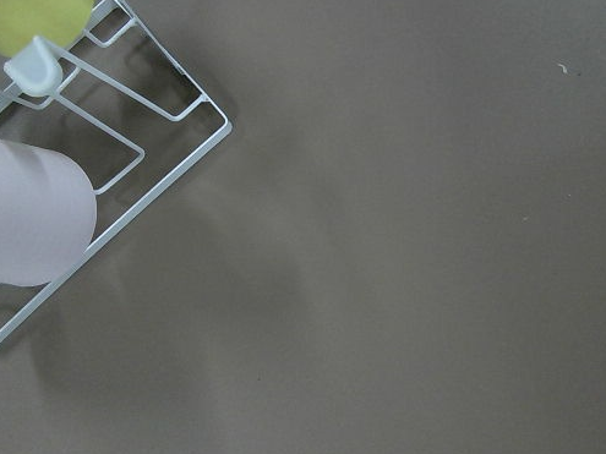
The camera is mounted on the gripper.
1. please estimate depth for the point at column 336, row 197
Approx. 37.9 cm
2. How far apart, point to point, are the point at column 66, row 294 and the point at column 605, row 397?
Approx. 35.1 cm
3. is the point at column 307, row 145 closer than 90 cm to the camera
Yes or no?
Yes
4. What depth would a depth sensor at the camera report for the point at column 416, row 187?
Approx. 37.5 cm
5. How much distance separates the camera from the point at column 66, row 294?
Approx. 38.8 cm
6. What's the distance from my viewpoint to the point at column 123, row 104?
Approx. 40.0 cm
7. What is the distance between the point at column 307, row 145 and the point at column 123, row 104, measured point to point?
Approx. 13.5 cm
